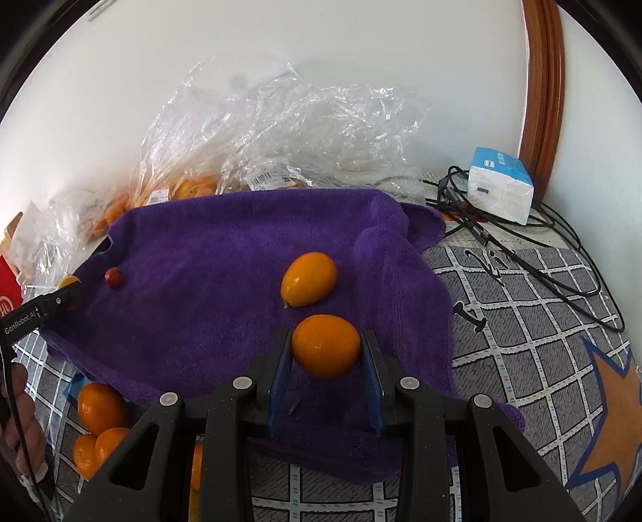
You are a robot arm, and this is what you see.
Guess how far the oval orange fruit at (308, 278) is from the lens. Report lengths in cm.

15.9

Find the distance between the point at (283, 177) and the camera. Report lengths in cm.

26.4

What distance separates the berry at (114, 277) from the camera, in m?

0.186

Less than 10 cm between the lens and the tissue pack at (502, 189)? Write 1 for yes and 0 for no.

0

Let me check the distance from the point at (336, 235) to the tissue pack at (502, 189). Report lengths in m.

0.212

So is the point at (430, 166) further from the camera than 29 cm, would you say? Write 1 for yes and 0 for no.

1

